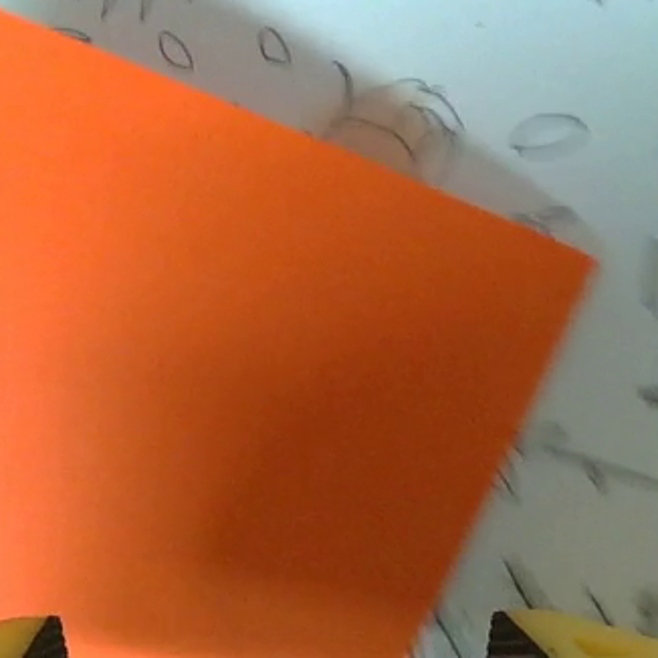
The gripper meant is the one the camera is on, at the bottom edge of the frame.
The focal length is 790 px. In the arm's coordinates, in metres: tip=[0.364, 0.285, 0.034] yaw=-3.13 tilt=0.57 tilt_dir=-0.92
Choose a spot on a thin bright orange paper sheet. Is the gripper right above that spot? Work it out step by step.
Thin bright orange paper sheet: pixel (110, 352)
Spot straight below the gripper: (315, 615)
Error right in the image ≈ -0.024 m
Error up in the image ≈ 0.036 m
Image right, in the arm's axes = (cos(yaw), sin(yaw)) = (cos(-3.13), sin(-3.13)) = (-1.000, -0.012)
Image up, in the arm's axes = (-sin(yaw), cos(yaw)) = (0.012, -1.000)
Move = error right × image right + error up × image up = -0.024 × (-1.000, -0.012) + 0.036 × (0.012, -1.000) = (0.024, -0.036) m
Goal = tip + move = (0.364, 0.285) + (0.024, -0.036) = (0.388, 0.249) m
Length of the move = √(0.024² + (-0.036)²) = 0.043 m
Lined up (within 0.02 m)? 0.043 ≥ 0.02, so no
